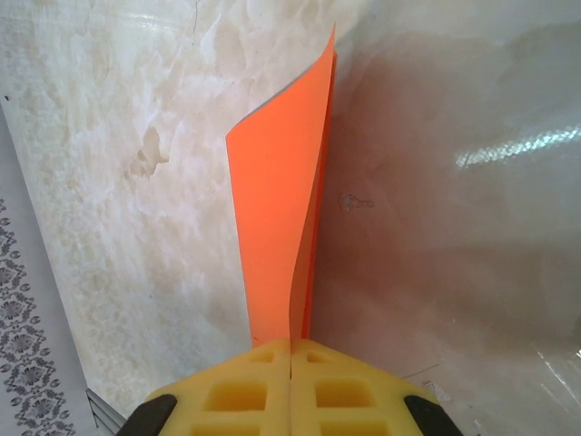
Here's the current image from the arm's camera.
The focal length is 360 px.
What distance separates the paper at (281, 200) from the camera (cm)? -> 13.6 cm.
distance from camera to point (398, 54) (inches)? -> 4.2 in.
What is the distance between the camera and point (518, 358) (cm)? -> 10.0 cm.
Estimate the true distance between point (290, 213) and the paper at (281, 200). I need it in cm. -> 0.7 cm.
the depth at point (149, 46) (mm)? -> 208 mm.
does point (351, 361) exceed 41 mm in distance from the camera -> Yep.
